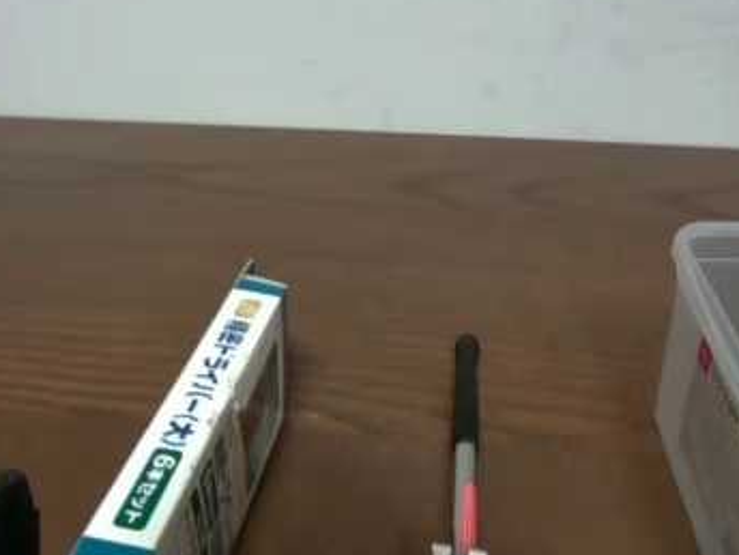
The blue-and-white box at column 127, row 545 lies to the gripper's left.
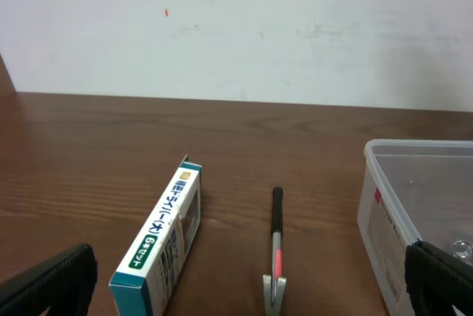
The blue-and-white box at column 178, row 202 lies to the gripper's left.
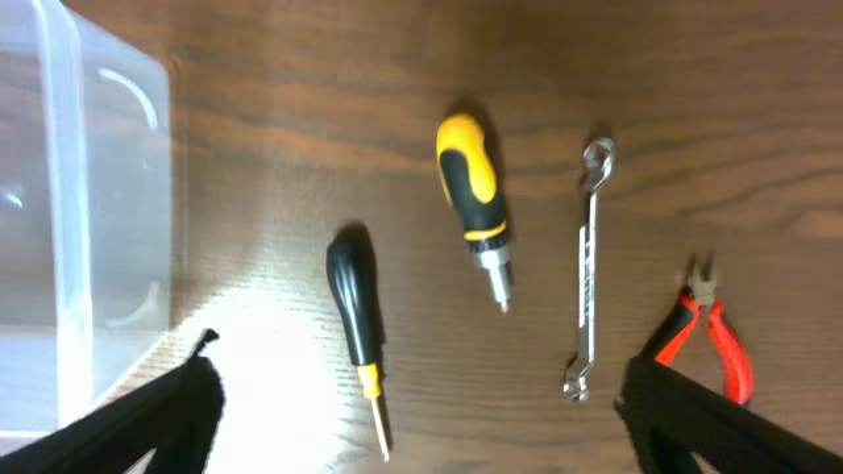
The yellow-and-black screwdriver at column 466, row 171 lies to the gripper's right.
